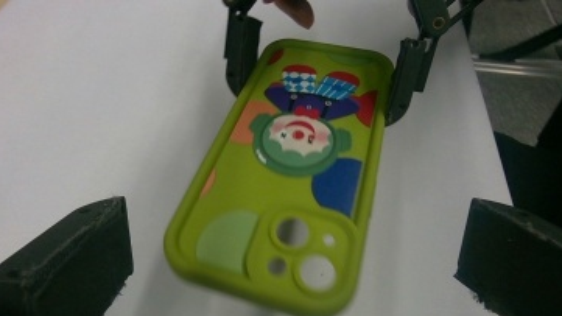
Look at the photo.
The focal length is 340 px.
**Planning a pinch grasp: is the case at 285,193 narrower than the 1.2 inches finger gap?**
No

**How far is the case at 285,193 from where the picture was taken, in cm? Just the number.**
14

